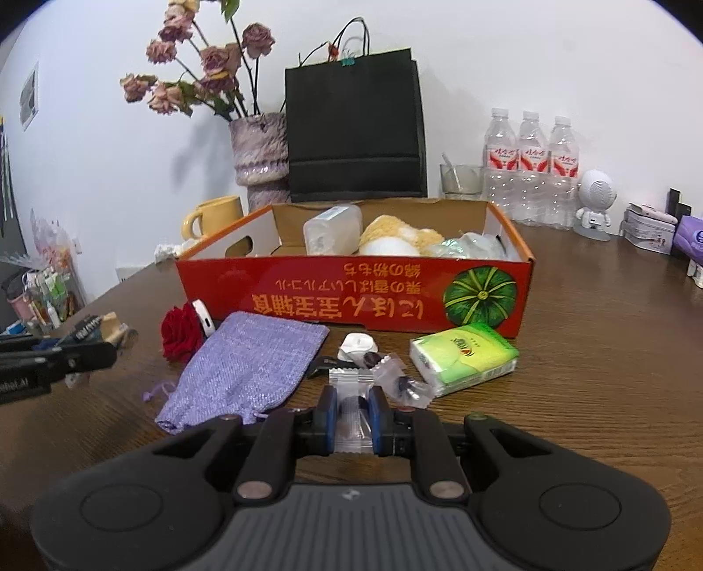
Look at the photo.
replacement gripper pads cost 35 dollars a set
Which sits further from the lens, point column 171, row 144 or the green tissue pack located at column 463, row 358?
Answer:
point column 171, row 144
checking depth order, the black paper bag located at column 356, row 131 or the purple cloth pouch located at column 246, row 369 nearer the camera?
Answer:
the purple cloth pouch
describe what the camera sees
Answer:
A gripper faces a brown wooden table with an open red box, a purple cloth pouch, a green pack and a red flower, with a black bag, a vase of flowers and clear bottles behind.
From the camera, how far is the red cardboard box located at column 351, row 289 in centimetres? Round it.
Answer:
26 centimeters
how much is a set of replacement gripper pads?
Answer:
A set costs 35 dollars.
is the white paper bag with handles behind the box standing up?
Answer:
It's standing, but the bag is black
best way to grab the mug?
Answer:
by its handle, keep it upright
